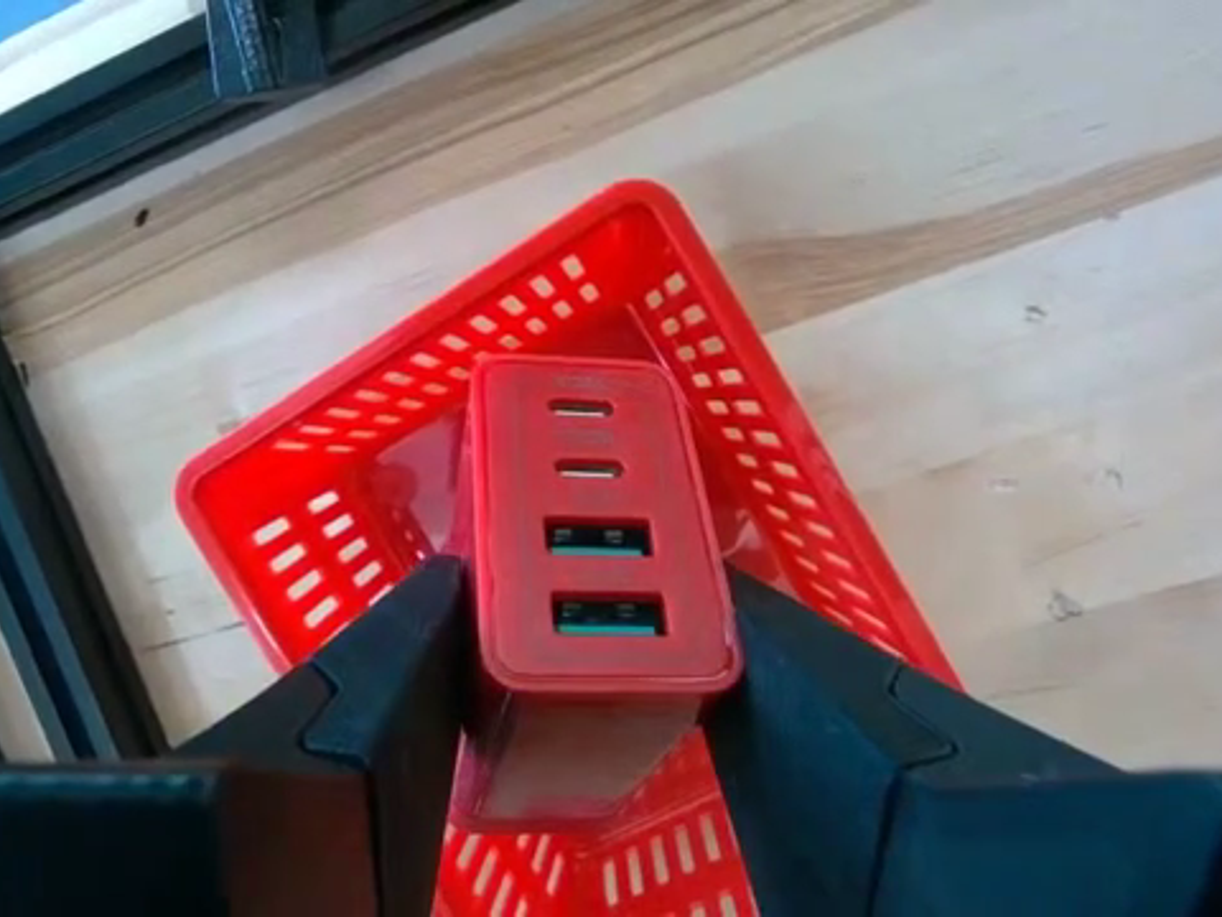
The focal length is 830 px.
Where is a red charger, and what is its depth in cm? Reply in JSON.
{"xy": [602, 594], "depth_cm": 8.6}
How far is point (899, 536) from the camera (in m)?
0.200
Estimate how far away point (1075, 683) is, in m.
0.198
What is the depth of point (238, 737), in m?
0.062
